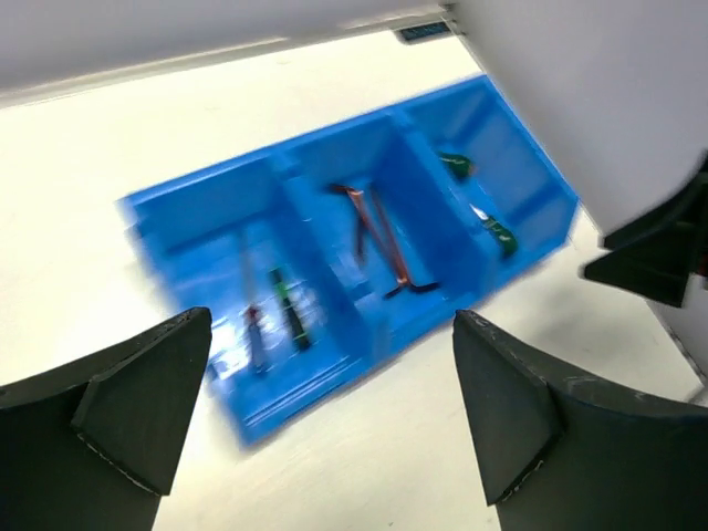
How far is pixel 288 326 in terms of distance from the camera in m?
0.474

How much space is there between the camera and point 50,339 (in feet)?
1.372

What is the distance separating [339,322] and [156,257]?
189 millimetres

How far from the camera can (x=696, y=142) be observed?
1.813 ft

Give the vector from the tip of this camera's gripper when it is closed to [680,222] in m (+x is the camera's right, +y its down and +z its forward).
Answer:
(0.249, -0.051, 0.162)

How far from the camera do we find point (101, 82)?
0.528 m

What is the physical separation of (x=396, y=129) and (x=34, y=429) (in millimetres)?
467

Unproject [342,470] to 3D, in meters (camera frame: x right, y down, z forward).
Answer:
(-0.003, 0.207, 0.446)

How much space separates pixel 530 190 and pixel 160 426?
1.781ft

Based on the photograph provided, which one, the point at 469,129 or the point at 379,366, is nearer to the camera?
the point at 379,366

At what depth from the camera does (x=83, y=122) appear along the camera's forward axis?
504 millimetres

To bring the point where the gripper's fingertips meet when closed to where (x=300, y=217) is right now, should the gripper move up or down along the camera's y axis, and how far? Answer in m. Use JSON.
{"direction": "up", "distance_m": 0.067}

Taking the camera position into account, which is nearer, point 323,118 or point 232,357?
point 232,357

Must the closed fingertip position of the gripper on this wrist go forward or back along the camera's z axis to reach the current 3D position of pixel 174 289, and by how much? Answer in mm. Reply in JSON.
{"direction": "forward", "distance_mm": 217}

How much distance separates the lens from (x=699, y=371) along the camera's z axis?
2.081ft

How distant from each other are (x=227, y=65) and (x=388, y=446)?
526mm

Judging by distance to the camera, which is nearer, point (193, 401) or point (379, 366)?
point (193, 401)

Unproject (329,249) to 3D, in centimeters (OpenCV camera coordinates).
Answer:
(-1.5, -1.9, 40.7)

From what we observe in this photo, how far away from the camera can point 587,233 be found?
649 millimetres

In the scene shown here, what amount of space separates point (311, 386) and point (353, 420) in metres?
0.077

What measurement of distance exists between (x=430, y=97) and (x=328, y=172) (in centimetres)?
14.8

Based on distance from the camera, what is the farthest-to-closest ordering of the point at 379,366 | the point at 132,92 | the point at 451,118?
the point at 451,118, the point at 132,92, the point at 379,366

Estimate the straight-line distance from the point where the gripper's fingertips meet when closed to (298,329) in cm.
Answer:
32.7

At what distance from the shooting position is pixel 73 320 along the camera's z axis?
1.408 feet

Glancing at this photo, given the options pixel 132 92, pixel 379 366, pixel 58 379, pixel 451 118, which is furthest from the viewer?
pixel 451 118

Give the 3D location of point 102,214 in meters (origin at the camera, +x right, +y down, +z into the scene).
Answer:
(-0.267, -0.061, 0.473)

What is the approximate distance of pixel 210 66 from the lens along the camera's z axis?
22.78 inches
